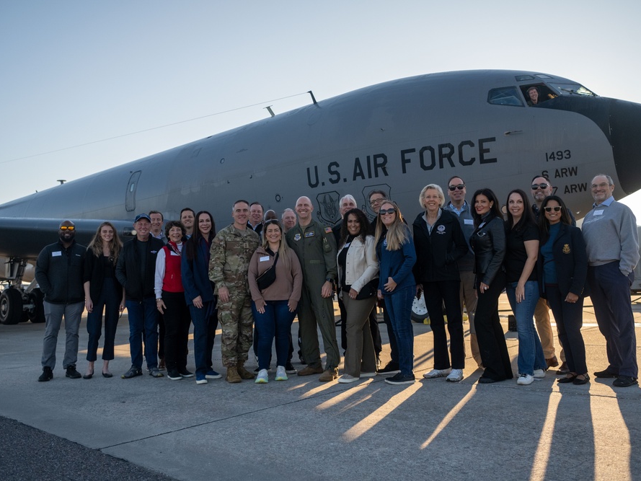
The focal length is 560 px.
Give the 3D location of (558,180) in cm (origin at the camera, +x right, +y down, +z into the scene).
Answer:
(340, -86, 799)

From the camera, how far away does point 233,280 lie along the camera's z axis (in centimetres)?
577

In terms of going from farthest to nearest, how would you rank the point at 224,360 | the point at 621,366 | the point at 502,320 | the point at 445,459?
the point at 502,320, the point at 224,360, the point at 621,366, the point at 445,459

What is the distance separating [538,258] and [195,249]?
3433 millimetres

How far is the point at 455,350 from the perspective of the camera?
5.19 meters

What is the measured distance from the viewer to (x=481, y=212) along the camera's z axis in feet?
17.2

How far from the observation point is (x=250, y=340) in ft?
19.3

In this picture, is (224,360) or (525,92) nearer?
(224,360)

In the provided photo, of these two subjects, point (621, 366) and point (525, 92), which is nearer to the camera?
point (621, 366)

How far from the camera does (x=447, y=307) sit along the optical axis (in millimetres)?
5277

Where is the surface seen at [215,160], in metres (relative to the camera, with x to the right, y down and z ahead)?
(-2.24, -1.70, 12.02)

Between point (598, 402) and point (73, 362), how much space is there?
521 cm

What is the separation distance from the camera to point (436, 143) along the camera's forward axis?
8.69 m

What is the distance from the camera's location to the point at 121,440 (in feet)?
11.9

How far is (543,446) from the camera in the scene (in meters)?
3.13

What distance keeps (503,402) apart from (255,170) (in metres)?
7.71

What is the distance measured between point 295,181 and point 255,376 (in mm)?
4976

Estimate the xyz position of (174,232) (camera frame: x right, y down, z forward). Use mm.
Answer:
(-1606, -87, 6212)

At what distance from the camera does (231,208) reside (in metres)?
11.3

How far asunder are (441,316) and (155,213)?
3.79 m

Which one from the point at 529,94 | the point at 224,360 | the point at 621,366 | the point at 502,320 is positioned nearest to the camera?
the point at 621,366

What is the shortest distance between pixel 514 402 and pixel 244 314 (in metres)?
2.84

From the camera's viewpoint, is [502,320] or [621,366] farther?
[502,320]
